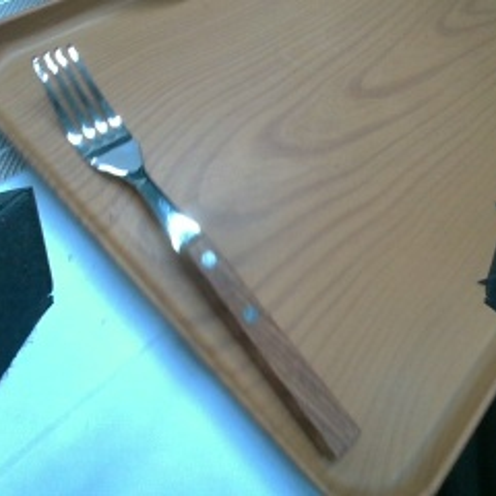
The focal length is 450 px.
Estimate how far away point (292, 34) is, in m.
0.259
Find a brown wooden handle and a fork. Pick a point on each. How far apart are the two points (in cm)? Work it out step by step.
Brown wooden handle: pixel (327, 424), depth ≈ 17.4 cm
Fork: pixel (96, 129), depth ≈ 19.9 cm
Gap across the image ≈ 15.6 cm
Depth gap = 19.9 − 17.4 = 2.5 cm
Total distance = √(gap across the image² + depth gap²) = √(15.6² + 2.5²) = 15.8 cm
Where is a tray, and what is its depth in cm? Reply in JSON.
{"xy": [342, 122], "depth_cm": 24.0}
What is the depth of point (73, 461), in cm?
15.1
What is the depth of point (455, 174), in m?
0.246
